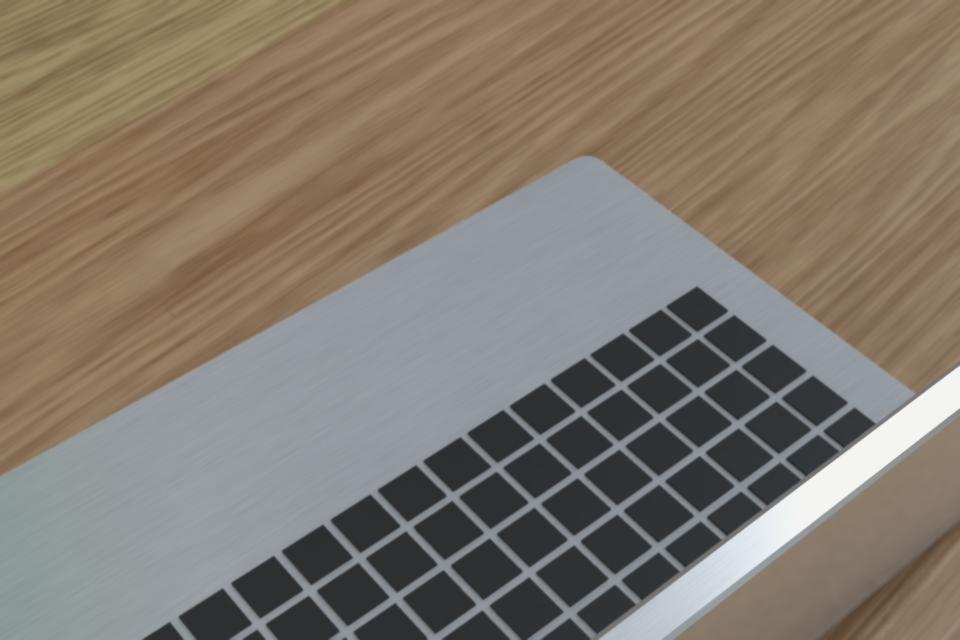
Operator: camera to the spot at pixel (74, 482) distance pls
(Unit: centimeters)
Robot: 48.6
Operator: Distance of the spot at pixel (562, 69) from camera < 100 cm?
Robot: Yep
Operator: Estimate depth: the spot at pixel (219, 420). (Unit: centimeters)
Robot: 50.5
Operator: Estimate the camera's range to the spot at pixel (259, 170). (Unit: centimeters)
Robot: 61.3
Operator: For my depth test, please say which of the spot at pixel (549, 53) and the spot at pixel (146, 5) is the farther object.
Robot: spot at pixel (146, 5)
Operator: I'd like the distance from the camera to the spot at pixel (355, 199). (Unit: centimeters)
Robot: 60.2
